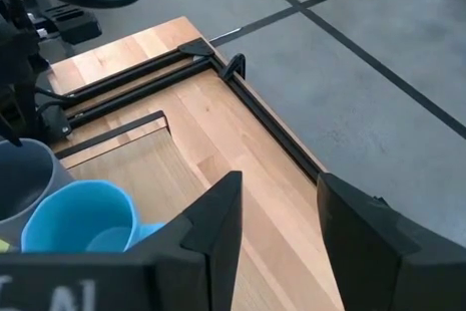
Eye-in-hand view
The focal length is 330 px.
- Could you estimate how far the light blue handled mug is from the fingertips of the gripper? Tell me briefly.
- Looks like 0.27 meters.
